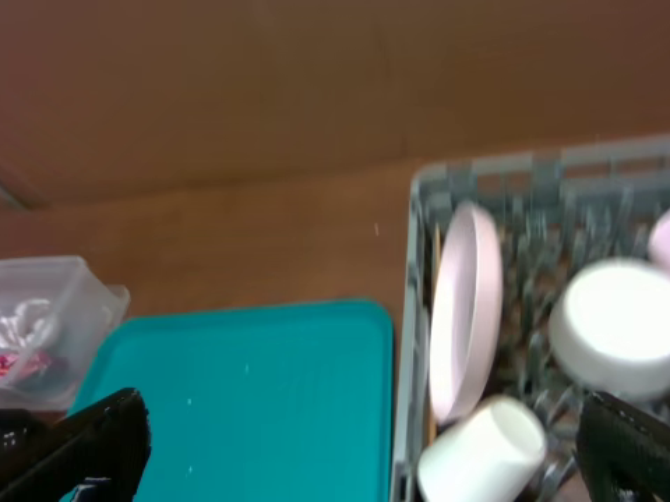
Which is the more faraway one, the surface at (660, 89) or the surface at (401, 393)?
The surface at (660, 89) is farther.

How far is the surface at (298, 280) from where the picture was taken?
Looks like 0.626 m.

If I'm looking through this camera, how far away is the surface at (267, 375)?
Roughly 0.543 m.

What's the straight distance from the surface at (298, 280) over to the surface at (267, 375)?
Close to 0.138 m.

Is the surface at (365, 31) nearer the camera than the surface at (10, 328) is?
Yep.

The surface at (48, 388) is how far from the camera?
Estimated at 0.572 m.

